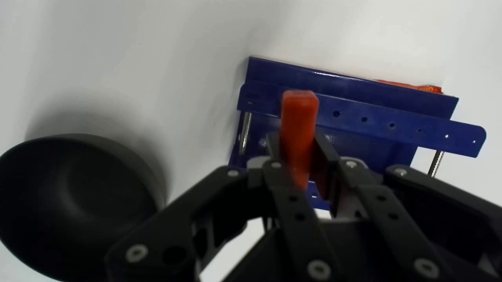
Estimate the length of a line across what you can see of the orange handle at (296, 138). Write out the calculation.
Actual size ≈ 1.7 cm
Edge pixels: (280, 137), (313, 140)
Size in the image = √((313 − 280)² + (140 − 137)²) = 33 px
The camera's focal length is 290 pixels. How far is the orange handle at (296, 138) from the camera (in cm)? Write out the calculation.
Distance from the camera = focal length × actual size / size in the image = 290 × 1.7 / 33 = 14.9 cm
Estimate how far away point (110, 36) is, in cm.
32.5
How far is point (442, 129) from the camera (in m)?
0.261
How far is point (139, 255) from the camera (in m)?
0.078
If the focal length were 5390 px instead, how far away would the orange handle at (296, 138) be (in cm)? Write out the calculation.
Distance from the camera = focal length × actual size / size in the image = 5390 × 1.7 / 33 = 277.7 cm
